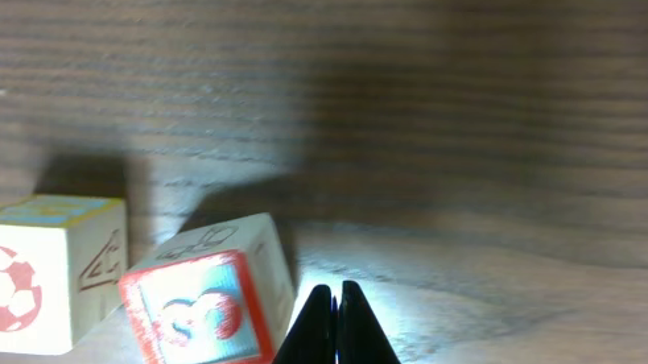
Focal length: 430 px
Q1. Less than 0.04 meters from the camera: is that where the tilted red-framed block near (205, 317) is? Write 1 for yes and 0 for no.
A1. 0

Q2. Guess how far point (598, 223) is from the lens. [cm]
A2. 11.7 centimeters

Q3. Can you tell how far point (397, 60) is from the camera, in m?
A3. 0.113 meters

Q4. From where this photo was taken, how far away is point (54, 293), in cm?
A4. 9.9 centimeters

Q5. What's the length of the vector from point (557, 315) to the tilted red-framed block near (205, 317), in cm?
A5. 9.7 centimeters

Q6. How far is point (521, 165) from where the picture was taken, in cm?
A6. 11.6 centimeters

